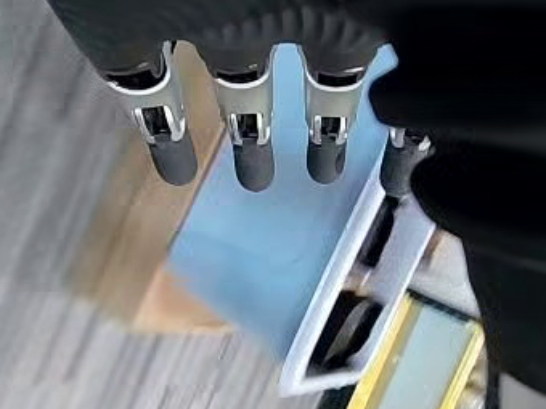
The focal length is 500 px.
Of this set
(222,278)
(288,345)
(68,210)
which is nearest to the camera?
(288,345)

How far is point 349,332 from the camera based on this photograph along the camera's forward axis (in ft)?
2.19

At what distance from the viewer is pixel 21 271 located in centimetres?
63.9

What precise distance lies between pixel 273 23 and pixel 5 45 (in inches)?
21.47

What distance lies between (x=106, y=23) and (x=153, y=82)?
1.52 inches

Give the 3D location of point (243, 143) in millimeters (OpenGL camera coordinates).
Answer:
(-10, 21, -181)

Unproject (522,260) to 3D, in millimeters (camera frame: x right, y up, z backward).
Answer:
(31, -7, -61)

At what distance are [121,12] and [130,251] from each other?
59.7cm

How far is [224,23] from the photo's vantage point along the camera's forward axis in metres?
0.09

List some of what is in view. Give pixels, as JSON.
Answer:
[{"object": "box", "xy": [254, 249]}]

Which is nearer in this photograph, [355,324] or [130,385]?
[355,324]

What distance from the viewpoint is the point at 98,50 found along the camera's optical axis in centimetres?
10.4

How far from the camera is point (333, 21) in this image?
0.285 ft

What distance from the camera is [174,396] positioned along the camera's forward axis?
1.00m

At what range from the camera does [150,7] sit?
8.7 cm

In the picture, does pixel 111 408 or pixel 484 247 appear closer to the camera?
pixel 484 247

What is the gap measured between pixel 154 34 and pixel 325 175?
0.377 feet

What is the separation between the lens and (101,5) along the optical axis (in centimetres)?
8.8
